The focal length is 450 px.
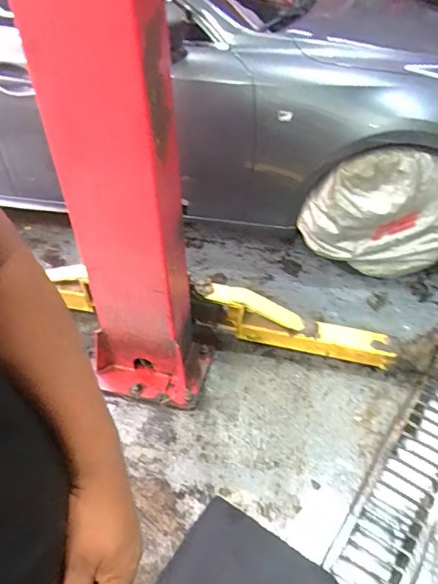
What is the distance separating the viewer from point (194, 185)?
2.26m

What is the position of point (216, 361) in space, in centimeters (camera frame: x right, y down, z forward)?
(-1.0, 26.9, 172.6)

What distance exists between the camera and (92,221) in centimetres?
124.6

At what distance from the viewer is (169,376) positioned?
5.372 feet

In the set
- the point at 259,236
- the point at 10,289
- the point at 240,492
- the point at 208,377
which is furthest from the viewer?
the point at 259,236

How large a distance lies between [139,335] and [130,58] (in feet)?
2.85

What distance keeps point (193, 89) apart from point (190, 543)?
1502mm

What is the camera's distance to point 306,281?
208.3cm

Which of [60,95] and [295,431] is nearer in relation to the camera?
[60,95]

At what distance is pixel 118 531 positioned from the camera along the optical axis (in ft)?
1.32

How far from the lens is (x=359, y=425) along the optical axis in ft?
4.98

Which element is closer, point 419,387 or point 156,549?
point 156,549

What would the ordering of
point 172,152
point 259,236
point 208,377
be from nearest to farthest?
point 172,152 → point 208,377 → point 259,236

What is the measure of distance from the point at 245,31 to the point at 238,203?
0.81 m

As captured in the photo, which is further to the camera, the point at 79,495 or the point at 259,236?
the point at 259,236

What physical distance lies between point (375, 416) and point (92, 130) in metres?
1.26

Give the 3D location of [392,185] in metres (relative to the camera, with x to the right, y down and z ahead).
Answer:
(0.693, -0.424, 1.781)

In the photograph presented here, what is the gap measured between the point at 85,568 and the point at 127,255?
3.179ft

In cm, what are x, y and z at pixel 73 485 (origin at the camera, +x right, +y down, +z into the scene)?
(-13.3, 17.6, 40.7)

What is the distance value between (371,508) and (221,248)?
1353 millimetres

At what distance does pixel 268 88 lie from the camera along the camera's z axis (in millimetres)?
1707

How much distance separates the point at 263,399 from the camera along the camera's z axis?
1.61 m

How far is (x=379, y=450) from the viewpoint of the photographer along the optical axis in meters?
1.45
